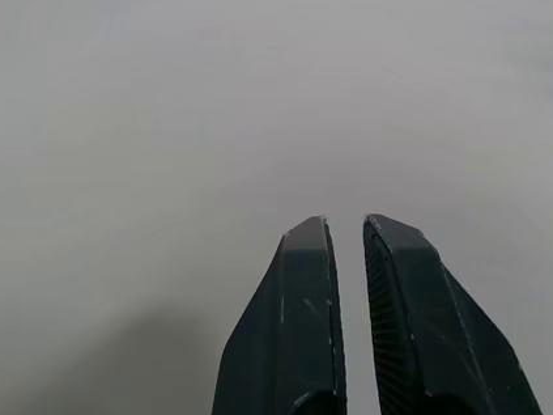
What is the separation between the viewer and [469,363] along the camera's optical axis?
0.062m

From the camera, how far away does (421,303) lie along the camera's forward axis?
0.222 ft

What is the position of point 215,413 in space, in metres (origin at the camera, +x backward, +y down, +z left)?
(-0.060, 0.024, 0.007)

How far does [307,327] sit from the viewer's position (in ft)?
0.214

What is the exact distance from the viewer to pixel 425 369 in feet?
0.197

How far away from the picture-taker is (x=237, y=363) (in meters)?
0.064

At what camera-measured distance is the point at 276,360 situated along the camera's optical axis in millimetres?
62

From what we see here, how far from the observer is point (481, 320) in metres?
0.068

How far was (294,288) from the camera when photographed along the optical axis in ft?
0.233

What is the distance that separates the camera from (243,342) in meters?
0.067
